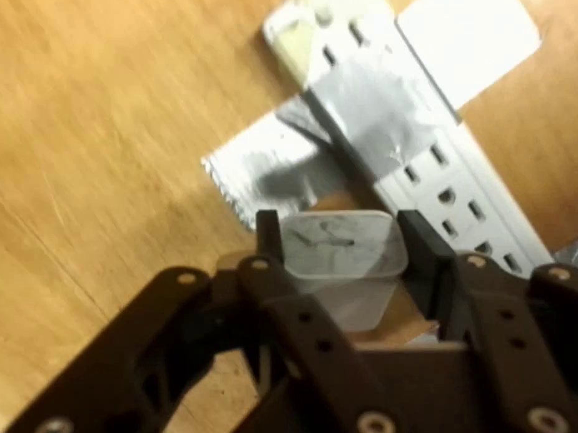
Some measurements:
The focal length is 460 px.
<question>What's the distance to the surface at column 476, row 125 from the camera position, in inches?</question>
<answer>It's roughly 9 inches from the lens.</answer>
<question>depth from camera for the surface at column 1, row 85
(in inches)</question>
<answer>Maybe 9 inches.</answer>
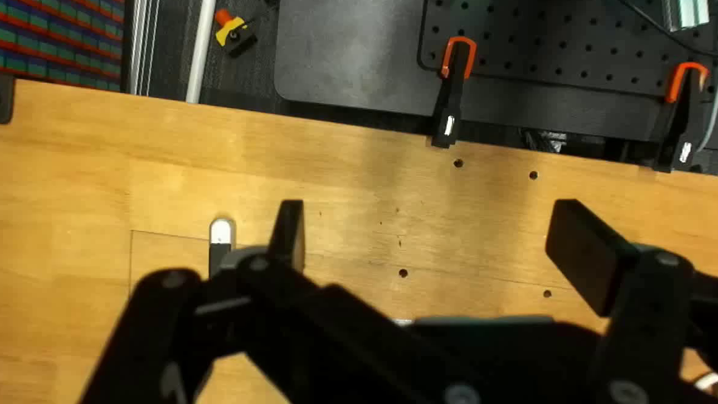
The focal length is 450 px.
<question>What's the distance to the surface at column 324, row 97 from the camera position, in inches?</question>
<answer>It's roughly 19 inches from the lens.</answer>
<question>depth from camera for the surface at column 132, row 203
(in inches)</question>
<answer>Maybe 19 inches.</answer>
